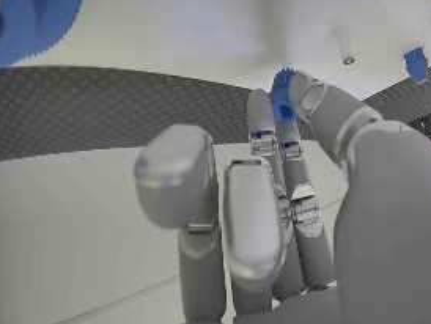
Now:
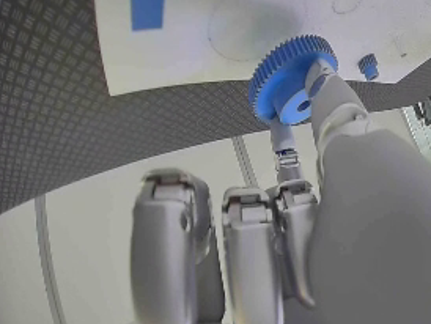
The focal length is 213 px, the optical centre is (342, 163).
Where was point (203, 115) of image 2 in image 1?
[25, 110]
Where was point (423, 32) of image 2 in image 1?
[391, 31]
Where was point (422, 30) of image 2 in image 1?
[389, 26]
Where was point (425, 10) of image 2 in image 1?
out of view
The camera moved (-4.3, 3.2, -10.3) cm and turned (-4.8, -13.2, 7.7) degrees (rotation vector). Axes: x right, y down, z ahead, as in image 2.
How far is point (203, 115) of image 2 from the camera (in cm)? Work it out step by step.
Same point in image 1: (25, 110)
Lens distortion: too large to triangulate
Depth by eye ≈ 17.7 cm
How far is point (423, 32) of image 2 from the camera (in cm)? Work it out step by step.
Same point in image 1: (391, 31)
Lens distortion: too large to triangulate
Depth by eye ≈ 22.9 cm
